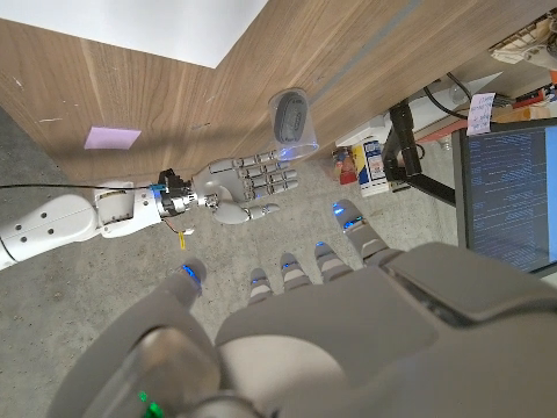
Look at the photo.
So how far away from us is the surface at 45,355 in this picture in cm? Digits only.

66.2

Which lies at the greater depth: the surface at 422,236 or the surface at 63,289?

surface at 422,236

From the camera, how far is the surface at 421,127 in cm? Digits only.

105.7

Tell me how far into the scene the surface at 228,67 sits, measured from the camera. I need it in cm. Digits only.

34.3

